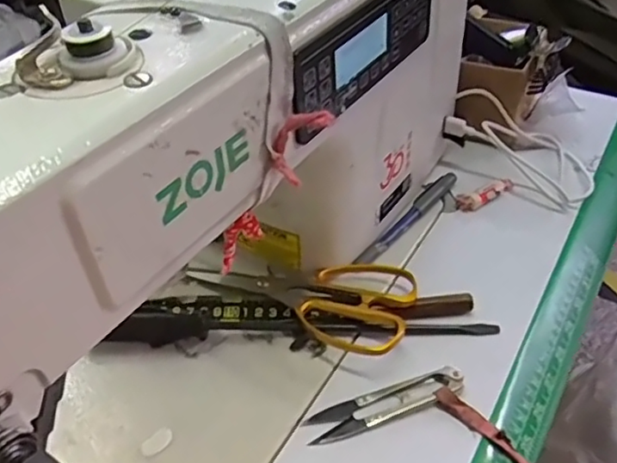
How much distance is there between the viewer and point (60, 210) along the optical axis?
21.7cm

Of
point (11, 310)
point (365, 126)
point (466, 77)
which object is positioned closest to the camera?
point (11, 310)

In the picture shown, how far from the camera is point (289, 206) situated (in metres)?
0.422

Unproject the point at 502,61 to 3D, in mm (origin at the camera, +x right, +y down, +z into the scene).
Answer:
(167, -146, 532)

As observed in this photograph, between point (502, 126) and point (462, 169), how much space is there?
0.052 m

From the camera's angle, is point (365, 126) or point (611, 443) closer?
point (365, 126)

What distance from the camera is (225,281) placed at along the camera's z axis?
45.6cm

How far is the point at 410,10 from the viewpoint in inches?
15.28

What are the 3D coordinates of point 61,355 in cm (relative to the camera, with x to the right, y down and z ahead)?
(-9.9, 5.0, 24.4)

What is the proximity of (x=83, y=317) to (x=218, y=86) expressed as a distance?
0.370 feet

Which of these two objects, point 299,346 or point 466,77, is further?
point 466,77

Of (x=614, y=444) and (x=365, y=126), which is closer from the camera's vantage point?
(x=365, y=126)

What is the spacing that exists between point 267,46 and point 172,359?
8.79 inches

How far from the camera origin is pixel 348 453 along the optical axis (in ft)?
1.171

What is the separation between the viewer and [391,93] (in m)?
0.412

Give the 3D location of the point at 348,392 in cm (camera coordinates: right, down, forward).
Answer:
(2.5, 10.2, 38.9)

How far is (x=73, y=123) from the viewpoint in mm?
228

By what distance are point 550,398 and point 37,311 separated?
0.325 m

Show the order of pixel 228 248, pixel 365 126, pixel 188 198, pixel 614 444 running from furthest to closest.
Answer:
pixel 614 444 > pixel 365 126 > pixel 228 248 > pixel 188 198

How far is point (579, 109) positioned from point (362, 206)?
0.306 m

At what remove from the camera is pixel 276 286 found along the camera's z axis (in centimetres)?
44.5

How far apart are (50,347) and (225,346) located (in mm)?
187

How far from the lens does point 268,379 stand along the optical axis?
39.9 cm
